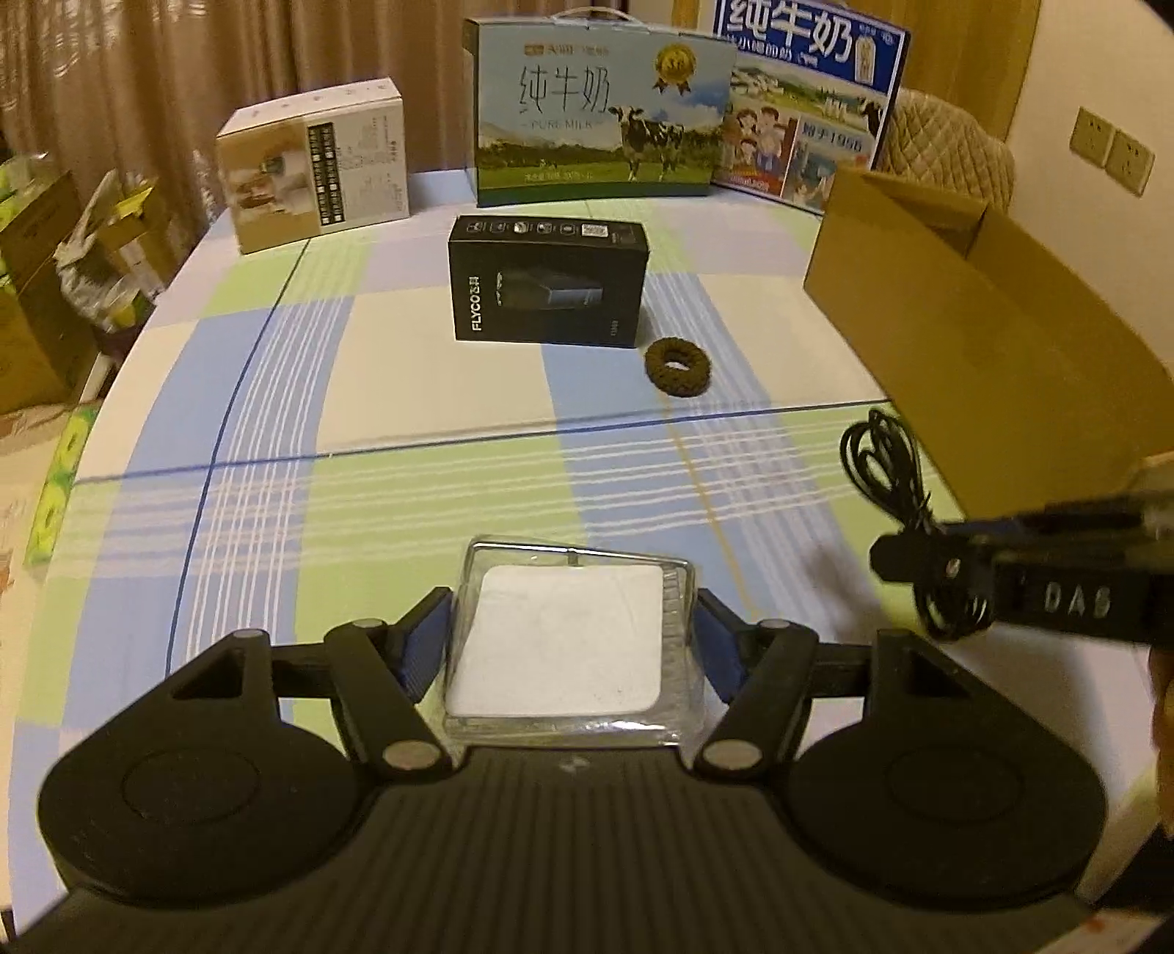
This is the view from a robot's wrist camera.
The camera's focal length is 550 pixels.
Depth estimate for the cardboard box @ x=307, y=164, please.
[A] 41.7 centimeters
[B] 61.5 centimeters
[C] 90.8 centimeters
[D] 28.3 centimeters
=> A
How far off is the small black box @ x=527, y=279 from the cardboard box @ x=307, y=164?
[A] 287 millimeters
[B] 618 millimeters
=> A
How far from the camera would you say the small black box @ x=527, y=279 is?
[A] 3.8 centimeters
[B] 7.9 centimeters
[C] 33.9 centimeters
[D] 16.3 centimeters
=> C
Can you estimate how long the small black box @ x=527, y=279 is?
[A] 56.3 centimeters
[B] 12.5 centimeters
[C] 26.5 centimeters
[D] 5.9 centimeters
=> B
